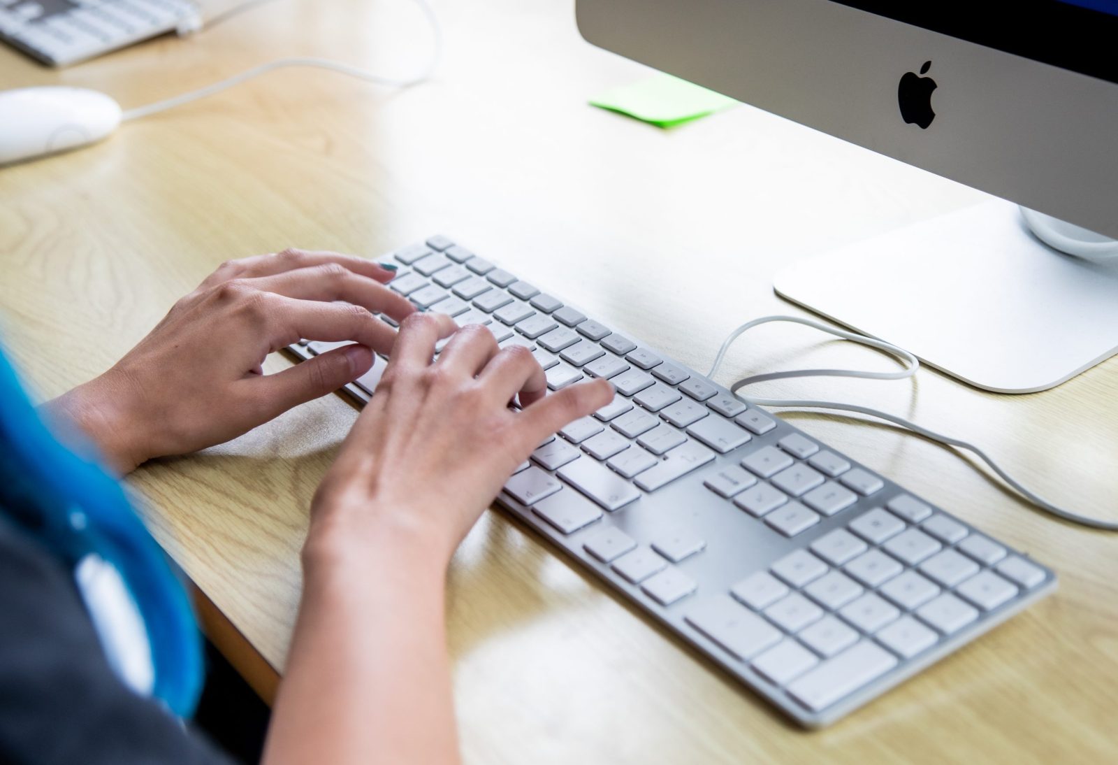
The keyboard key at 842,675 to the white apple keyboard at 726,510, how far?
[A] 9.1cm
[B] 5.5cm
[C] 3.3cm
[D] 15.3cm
A
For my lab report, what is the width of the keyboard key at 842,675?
1.4cm.
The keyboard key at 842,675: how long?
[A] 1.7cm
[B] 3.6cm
B
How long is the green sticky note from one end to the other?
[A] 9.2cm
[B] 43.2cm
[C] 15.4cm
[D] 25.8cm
A
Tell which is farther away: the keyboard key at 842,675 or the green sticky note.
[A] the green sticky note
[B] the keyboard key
A
